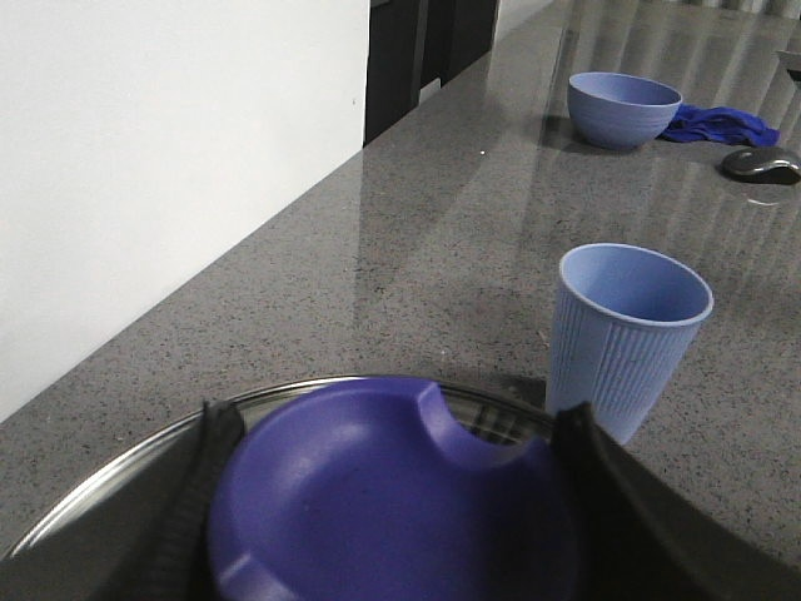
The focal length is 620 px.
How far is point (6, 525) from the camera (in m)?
0.292
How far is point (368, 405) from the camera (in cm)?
10.1
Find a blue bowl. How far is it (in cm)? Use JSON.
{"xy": [622, 109], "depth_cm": 75.2}
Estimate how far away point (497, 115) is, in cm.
88.6
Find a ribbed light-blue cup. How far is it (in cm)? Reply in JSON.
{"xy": [627, 331], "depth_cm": 31.0}
